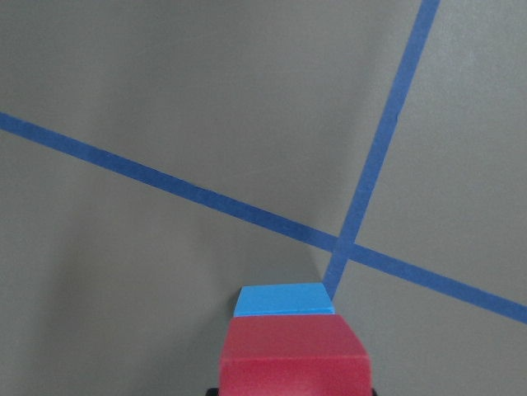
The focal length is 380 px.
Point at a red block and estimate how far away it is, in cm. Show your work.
Location: (284, 355)
Edges: (221, 355), (367, 355)
Size in pixels = 367 − 221 = 146 px
Real size ≈ 4.9 cm
Depth = focal length × real size ÷ size in pixels = 380 × 4.9 ÷ 146 = 12.8 cm
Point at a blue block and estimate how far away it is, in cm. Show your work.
Location: (273, 301)
Edges: (237, 300), (329, 298)
Size in pixels = √((329 − 237)² + (300 − 298)²) = 92 px
Real size ≈ 4.9 cm
Depth = focal length × real size ÷ size in pixels = 380 × 4.9 ÷ 92 = 20.2 cm
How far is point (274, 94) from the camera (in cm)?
22.8
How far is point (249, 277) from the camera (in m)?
0.23
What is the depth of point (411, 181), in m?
0.23
